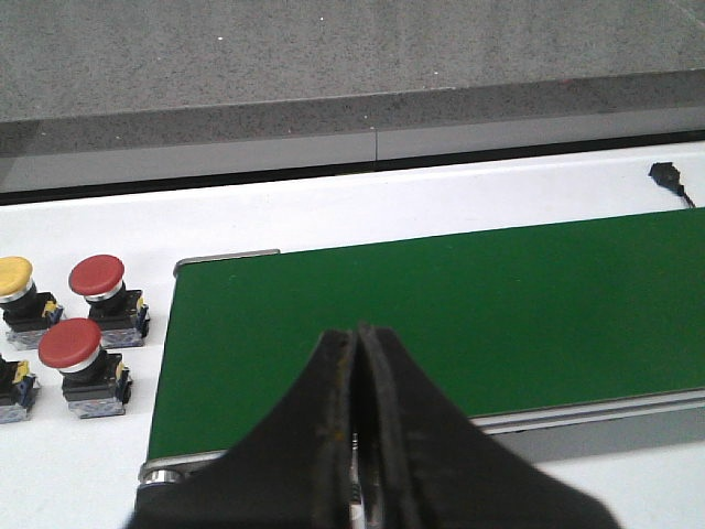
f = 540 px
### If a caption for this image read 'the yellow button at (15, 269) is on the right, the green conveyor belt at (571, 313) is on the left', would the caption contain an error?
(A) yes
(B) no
A

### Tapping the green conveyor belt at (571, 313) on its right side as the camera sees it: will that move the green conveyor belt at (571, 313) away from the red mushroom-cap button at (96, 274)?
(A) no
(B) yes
A

